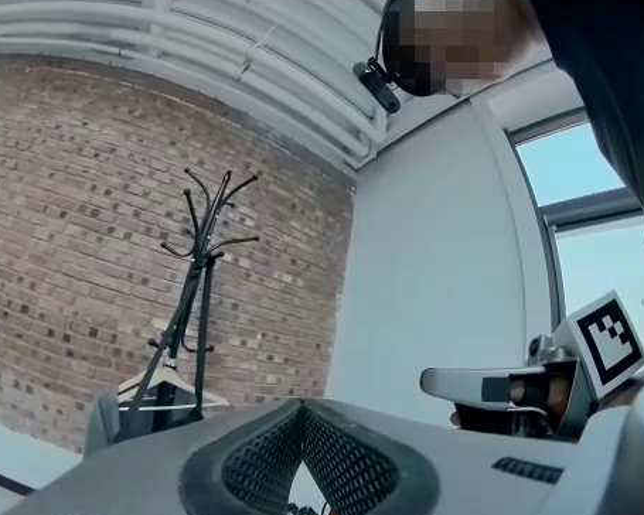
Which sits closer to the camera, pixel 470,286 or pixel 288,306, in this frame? pixel 470,286
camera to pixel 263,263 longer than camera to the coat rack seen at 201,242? yes
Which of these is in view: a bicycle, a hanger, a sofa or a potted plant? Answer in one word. Hanger
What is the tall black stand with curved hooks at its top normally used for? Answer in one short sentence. It is used for hanging coats, hats and other clothing.
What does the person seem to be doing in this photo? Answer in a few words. Operating a hand-held gripper
